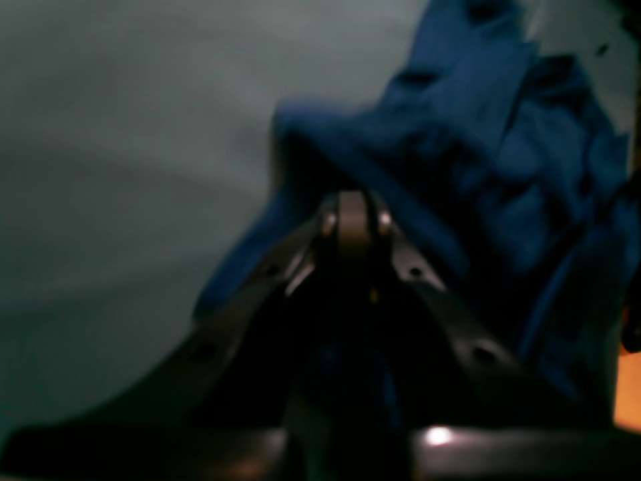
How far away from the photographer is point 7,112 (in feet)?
0.57

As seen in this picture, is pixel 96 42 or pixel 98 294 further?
pixel 96 42

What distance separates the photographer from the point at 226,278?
0.581ft

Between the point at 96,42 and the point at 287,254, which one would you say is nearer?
the point at 287,254

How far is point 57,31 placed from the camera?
0.19 metres

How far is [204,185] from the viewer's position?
190 millimetres

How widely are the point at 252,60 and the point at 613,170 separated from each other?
0.29m

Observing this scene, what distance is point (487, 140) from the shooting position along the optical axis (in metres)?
0.26

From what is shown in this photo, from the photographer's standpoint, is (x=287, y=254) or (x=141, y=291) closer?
(x=287, y=254)

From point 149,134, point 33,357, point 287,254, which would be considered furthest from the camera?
point 149,134

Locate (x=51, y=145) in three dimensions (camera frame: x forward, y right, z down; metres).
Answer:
(0.174, -0.122, -0.043)

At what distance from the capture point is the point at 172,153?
191mm

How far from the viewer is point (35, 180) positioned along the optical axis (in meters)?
0.17

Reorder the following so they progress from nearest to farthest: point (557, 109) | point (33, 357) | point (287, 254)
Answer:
point (287, 254), point (33, 357), point (557, 109)

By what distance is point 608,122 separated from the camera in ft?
1.04

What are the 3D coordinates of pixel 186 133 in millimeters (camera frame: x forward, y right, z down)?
(197, -69, -56)

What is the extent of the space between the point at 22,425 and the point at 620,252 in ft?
1.15

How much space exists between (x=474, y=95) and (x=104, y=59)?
238 mm

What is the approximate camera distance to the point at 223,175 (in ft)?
0.64

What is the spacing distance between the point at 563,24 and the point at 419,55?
0.719 ft

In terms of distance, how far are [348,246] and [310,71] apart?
0.18 meters

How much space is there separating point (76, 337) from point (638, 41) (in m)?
0.63

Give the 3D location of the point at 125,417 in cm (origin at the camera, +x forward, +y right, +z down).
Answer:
(5.5, -2.8, 2.6)
